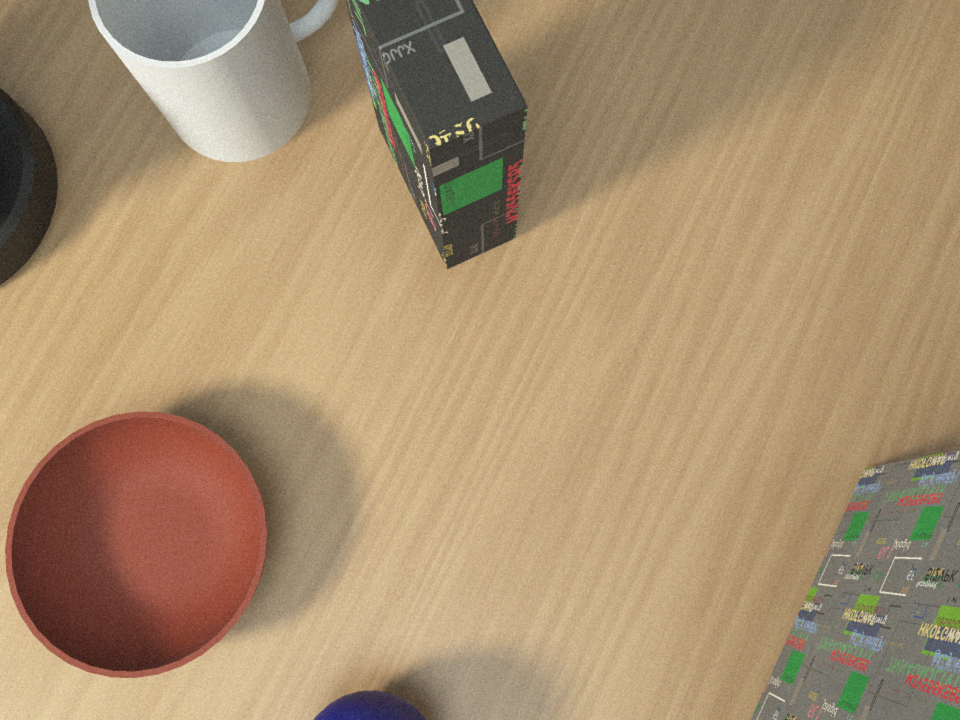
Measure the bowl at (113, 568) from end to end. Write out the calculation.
Real size ≈ 12.5 cm
Edges: (45, 645), (226, 444)
Size in the image = √((226 − 45)² + (645 − 444)²) = 270 px
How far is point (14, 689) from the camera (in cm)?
47.2
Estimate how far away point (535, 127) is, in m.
0.528
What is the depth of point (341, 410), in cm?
49.8
